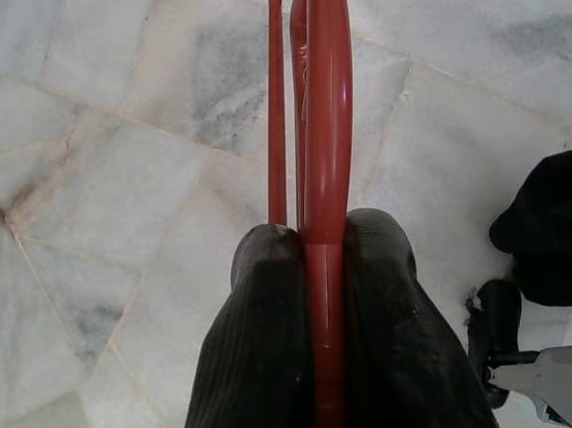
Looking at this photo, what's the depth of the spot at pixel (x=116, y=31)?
67.4 centimeters
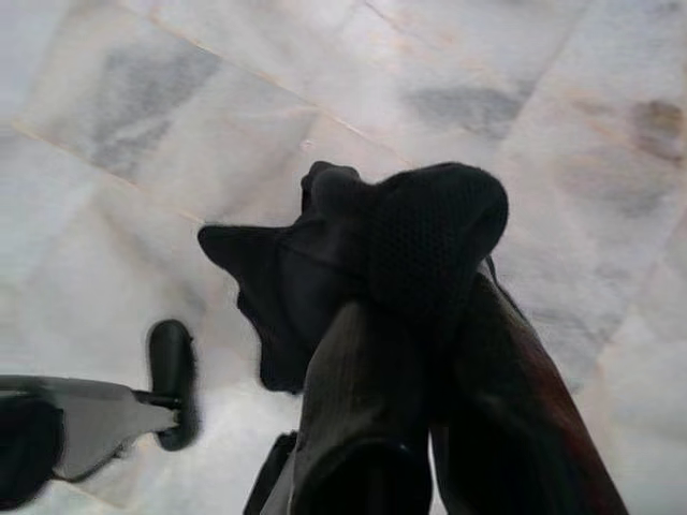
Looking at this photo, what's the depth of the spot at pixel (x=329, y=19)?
68.2 centimeters
